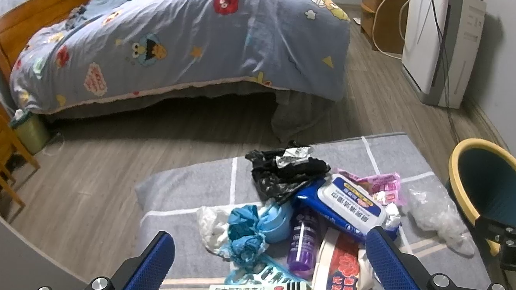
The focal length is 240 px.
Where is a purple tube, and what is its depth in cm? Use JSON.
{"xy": [302, 243], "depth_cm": 28.7}
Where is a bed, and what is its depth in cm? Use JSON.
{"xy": [186, 37], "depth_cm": 63.3}
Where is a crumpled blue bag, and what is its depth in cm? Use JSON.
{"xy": [250, 231], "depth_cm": 28.4}
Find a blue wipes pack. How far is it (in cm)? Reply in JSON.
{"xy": [349, 206], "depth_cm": 29.5}
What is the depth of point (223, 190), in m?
0.389
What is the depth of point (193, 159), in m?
0.778
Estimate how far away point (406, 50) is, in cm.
102.9
